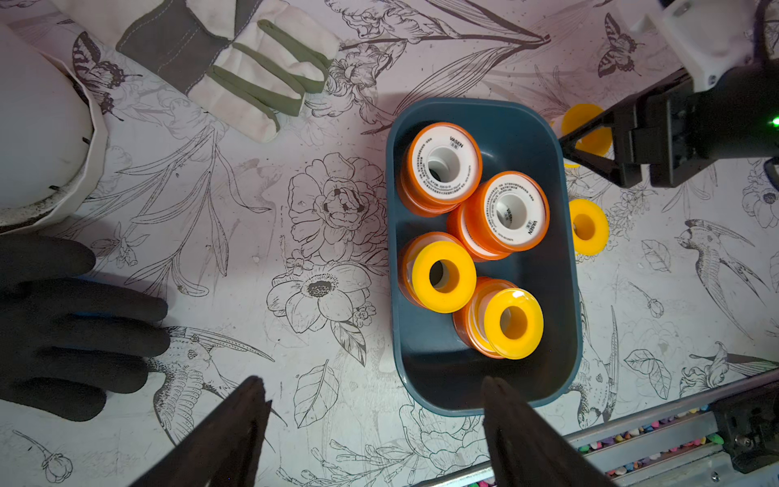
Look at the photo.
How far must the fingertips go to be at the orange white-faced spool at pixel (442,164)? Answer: The orange white-faced spool at pixel (442,164) is 22.9 centimetres away.
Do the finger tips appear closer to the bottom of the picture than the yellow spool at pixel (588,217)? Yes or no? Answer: Yes.
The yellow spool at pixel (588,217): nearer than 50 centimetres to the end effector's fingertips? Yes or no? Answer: Yes.
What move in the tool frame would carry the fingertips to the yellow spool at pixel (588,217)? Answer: Measured from the fingertips in the gripper's frame, the yellow spool at pixel (588,217) lies 23.1 centimetres to the right, 2.7 centimetres down and 21.4 centimetres forward.
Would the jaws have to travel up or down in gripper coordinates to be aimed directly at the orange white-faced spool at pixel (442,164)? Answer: In the gripper's own frame, the vertical direction toward the orange white-faced spool at pixel (442,164) is up.
